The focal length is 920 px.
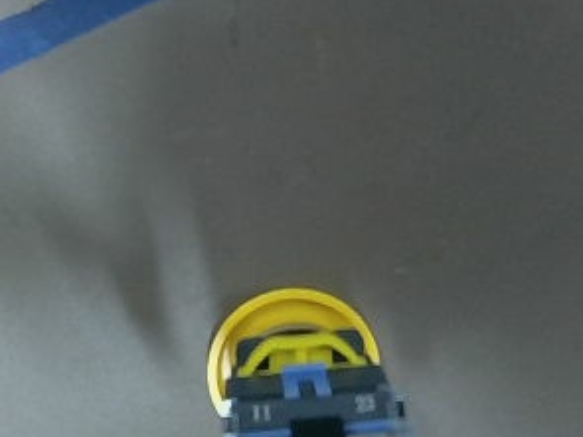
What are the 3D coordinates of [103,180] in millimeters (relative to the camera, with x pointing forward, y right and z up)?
(203, -42, 8)

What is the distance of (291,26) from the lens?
7.81 inches

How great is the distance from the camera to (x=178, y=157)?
203mm

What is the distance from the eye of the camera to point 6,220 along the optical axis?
7.99 inches

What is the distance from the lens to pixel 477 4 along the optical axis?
0.657ft

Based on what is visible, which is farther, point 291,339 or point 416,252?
point 416,252

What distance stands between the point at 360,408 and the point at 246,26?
0.291 feet

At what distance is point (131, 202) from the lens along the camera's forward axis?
0.670 ft

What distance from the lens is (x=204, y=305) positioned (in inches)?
8.30

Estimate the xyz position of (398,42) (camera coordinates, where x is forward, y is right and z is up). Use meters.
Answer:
(0.201, 0.023, 0.039)

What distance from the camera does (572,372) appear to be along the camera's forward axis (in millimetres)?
221

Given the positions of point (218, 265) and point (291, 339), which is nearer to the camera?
point (291, 339)

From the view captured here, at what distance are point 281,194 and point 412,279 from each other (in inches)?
1.42

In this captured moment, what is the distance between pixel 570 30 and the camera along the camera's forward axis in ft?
0.666

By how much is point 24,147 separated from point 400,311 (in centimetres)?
9.3

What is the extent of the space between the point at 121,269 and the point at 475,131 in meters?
0.085

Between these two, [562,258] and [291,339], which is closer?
[291,339]

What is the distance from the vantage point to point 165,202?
0.205 metres

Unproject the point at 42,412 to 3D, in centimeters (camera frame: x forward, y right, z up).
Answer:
(21.4, -5.8, -4.5)

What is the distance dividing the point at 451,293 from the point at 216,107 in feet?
0.226
